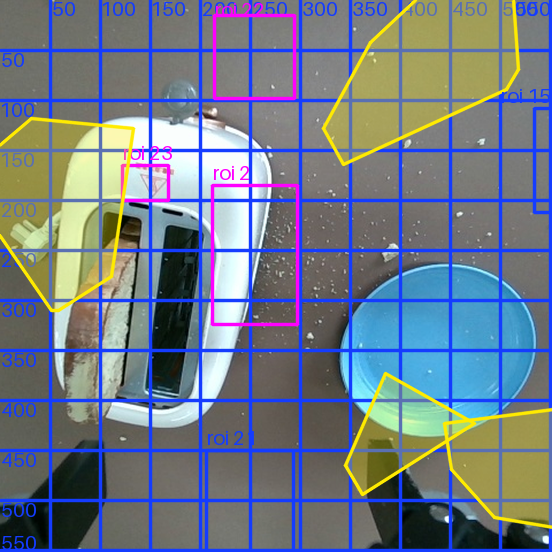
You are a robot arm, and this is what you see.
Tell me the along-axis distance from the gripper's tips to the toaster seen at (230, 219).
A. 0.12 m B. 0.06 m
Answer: A
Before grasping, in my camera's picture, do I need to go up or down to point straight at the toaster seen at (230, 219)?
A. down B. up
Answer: B
